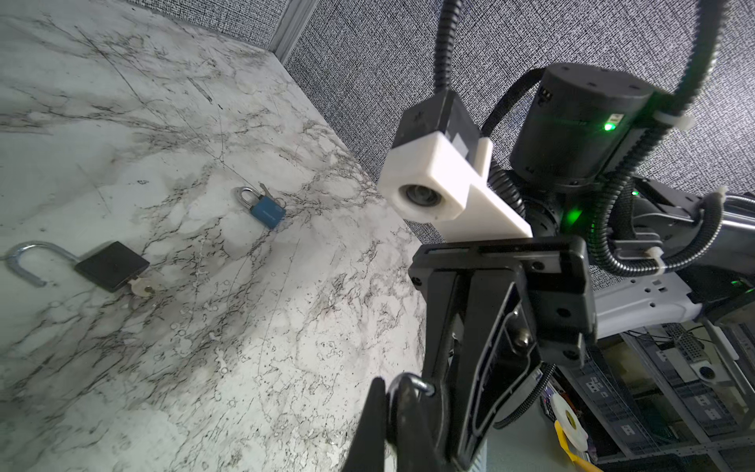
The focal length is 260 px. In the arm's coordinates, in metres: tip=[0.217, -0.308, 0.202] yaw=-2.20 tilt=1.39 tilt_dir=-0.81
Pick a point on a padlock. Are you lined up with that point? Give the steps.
Padlock: at (114, 264)
Spot straight below the gripper: (386, 395)
Gap right in the image ≈ -0.123 m
Gap up in the image ≈ 0.113 m
Image right, in the arm's axes = (cos(yaw), sin(yaw)) = (cos(-2.20), sin(-2.20)) = (-0.589, -0.808)
Image up, in the arm's axes = (-sin(yaw), cos(yaw)) = (0.808, -0.589)
Move = gap right · image right + gap up · image up = -0.123 · (-0.589, -0.808) + 0.113 · (0.808, -0.589) = (0.164, 0.033) m
New position = tip + move = (0.217, -0.308) + (0.164, 0.033) = (0.381, -0.275) m
Distance to move = √(0.164² + 0.033²) = 0.167 m
Lined up (within 0.02 m)? 0.167 ≥ 0.02, so no
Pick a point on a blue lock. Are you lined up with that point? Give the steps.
Blue lock: at (266, 210)
Spot straight below the gripper: (386, 395)
Gap right in the image ≈ -0.047 m
Gap up in the image ≈ 0.251 m
Image right, in the arm's axes = (cos(yaw), sin(yaw)) = (cos(-2.20), sin(-2.20)) = (-0.589, -0.808)
Image up, in the arm's axes = (-sin(yaw), cos(yaw)) = (0.808, -0.589)
Move = gap right · image right + gap up · image up = -0.047 · (-0.589, -0.808) + 0.251 · (0.808, -0.589) = (0.230, -0.110) m
New position = tip + move = (0.217, -0.308) + (0.230, -0.110) = (0.447, -0.418) m
Distance to move = √(0.230² + (-0.110)²) = 0.255 m
Lined up (within 0.02 m)? 0.255 ≥ 0.02, so no
